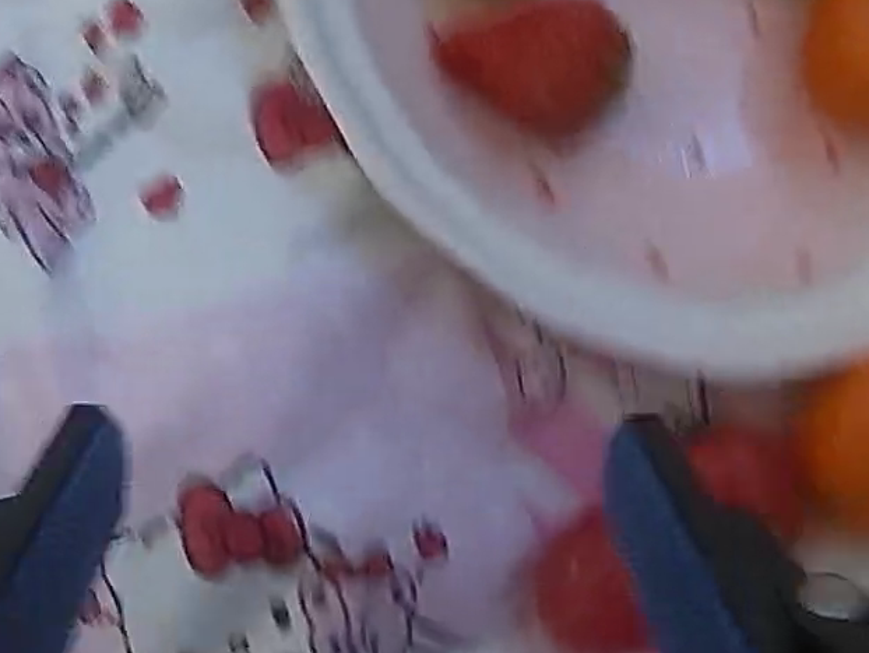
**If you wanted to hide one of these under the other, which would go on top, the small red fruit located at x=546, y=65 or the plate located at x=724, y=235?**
the plate

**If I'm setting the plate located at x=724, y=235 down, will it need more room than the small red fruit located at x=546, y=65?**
yes

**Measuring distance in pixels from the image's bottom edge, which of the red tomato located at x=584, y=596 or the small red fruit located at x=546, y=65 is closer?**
the red tomato

